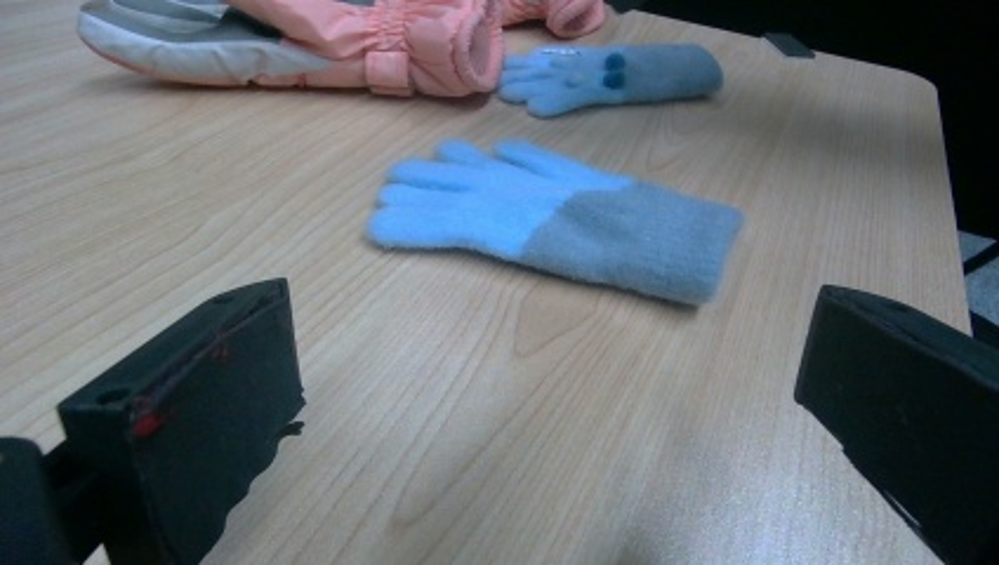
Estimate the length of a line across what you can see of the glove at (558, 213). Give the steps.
Physical size: about 13.1 cm
Edges: (391, 182), (731, 246)
Apparent size = sqrt((731 - 391)^2 + (246 - 182)^2) = 346 px
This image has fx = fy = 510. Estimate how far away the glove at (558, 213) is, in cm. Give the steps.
Distance from the camera = focal length * physical size / apparent size = 510 * 13.1 / 346 = 19.3 cm
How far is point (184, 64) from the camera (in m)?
0.254
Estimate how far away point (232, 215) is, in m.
0.196
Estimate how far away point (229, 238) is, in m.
0.186
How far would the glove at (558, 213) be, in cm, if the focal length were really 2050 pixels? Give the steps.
Distance from the camera = focal length * physical size / apparent size = 2050 * 13.1 / 346 = 77.6 cm
